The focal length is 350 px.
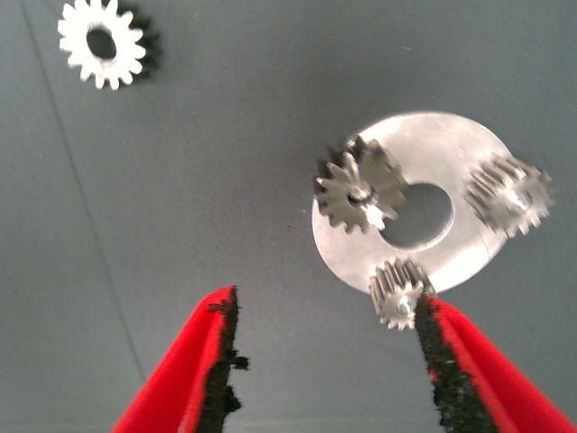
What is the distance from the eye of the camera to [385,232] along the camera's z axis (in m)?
0.25

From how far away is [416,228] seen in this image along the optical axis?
249 millimetres

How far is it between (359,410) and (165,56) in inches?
13.65

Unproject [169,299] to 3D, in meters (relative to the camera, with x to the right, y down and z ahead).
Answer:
(-0.099, 0.062, 0.278)

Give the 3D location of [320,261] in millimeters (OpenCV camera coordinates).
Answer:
(19, 30, 262)

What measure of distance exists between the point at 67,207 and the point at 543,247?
344mm

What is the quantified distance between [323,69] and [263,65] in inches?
1.34

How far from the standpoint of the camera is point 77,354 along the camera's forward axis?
306 millimetres

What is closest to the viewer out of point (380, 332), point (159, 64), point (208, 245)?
point (159, 64)

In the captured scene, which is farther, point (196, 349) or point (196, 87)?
point (196, 87)

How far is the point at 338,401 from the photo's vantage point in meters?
0.34

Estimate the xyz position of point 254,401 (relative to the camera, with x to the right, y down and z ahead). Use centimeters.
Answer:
(-3.8, 17.5, 34.0)

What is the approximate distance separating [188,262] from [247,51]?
0.15 meters

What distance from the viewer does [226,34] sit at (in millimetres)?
193

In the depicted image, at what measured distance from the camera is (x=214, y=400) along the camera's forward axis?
67 millimetres

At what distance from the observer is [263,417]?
1.150 feet

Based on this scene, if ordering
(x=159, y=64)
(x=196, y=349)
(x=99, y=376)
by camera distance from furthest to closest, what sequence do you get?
1. (x=99, y=376)
2. (x=159, y=64)
3. (x=196, y=349)

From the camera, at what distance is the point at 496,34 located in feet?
0.64

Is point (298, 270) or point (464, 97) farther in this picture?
point (298, 270)

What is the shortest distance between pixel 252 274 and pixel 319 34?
0.17 m

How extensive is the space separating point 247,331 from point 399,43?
0.24 meters

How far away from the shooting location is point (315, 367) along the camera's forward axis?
12.47 inches

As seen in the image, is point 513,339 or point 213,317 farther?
point 513,339
